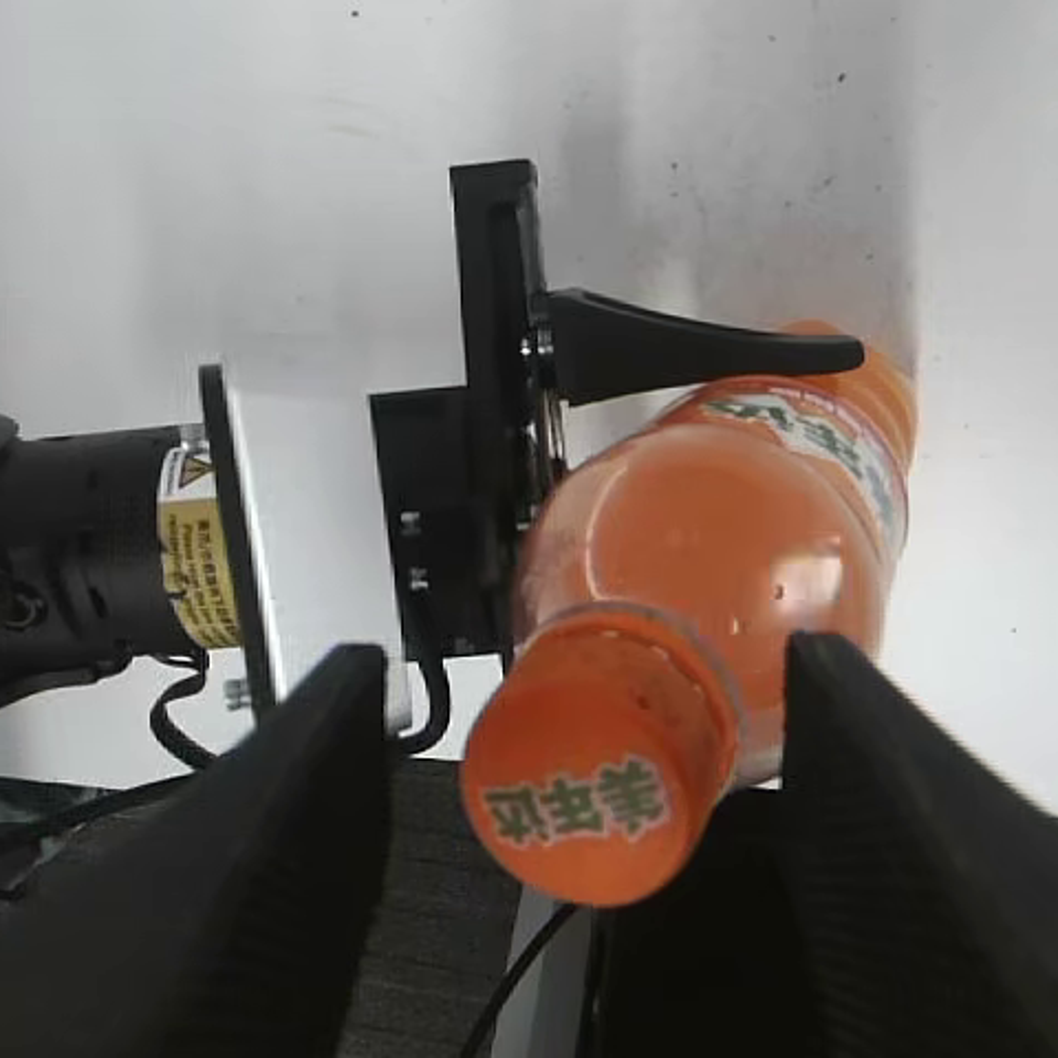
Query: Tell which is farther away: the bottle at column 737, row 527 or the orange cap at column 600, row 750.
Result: My answer is the bottle.
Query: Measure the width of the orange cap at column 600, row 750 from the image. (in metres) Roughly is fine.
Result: Around 0.03 m across.
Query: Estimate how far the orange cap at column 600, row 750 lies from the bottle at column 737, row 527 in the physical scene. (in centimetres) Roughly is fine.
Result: My estimate is 5 cm.
